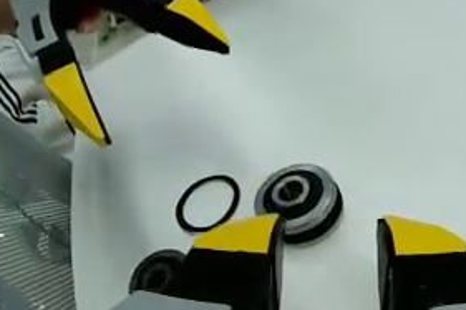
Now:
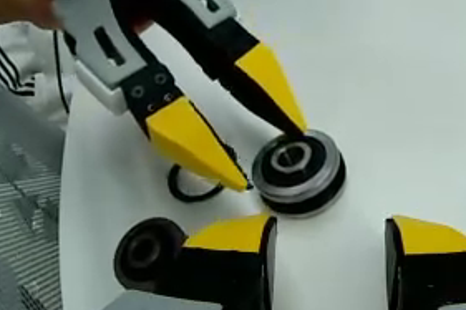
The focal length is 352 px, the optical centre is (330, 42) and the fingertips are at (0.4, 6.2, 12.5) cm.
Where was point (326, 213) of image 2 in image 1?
[326, 240]
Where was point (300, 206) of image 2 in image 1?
[301, 236]
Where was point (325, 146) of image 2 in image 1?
[322, 180]
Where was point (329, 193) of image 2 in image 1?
[327, 223]
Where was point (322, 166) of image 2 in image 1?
[320, 198]
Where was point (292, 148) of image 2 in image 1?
[291, 182]
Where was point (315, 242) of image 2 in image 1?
[317, 267]
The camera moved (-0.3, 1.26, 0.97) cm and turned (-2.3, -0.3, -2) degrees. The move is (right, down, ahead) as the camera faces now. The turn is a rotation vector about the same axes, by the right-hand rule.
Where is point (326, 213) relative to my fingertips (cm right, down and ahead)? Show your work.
In image 1: (326, 240)
Lens distortion: too large to triangulate
Depth ≈ 14.6 cm
Right of the camera ≈ -0.2 cm
Down from the camera ≈ 7.7 cm
From the fingertips = (right, down, depth) - fingertips = (-0.2, 7.7, 14.6) - (0.4, 6.2, 12.5) = (-0.6, 1.5, 2.1) cm
Would closing now pinch that exact spot? no
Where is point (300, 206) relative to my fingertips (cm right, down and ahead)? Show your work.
In image 1: (301, 236)
Lens distortion: too large to triangulate
Depth ≈ 14.2 cm
Right of the camera ≈ -1.3 cm
Down from the camera ≈ 7.2 cm
From the fingertips = (right, down, depth) - fingertips = (-1.3, 7.2, 14.2) - (0.4, 6.2, 12.5) = (-1.7, 1.0, 1.7) cm
Would closing now pinch that exact spot? no
